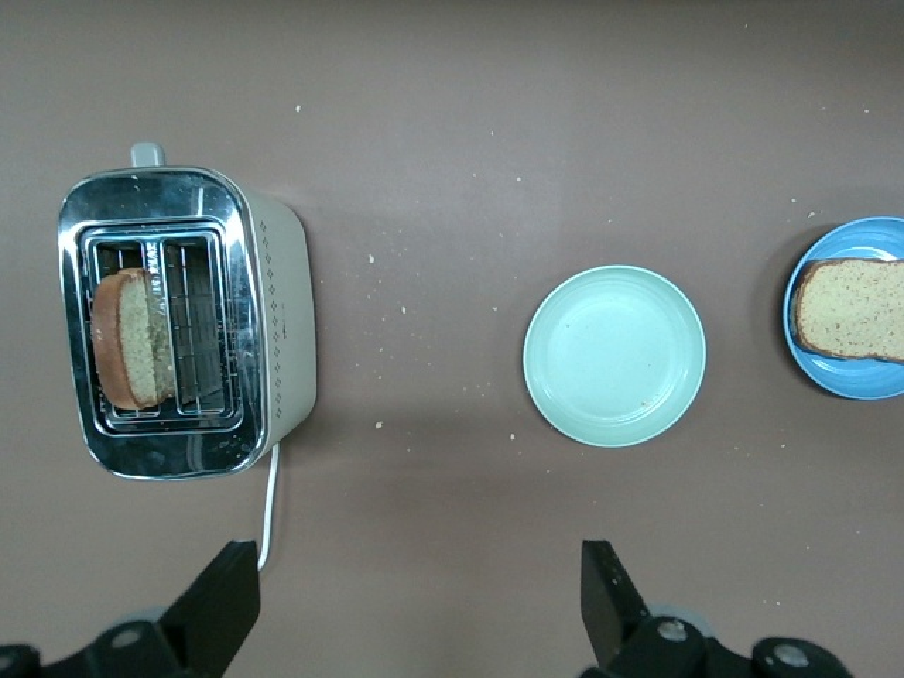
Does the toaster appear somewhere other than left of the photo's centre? no
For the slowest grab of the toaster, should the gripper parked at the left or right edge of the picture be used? right
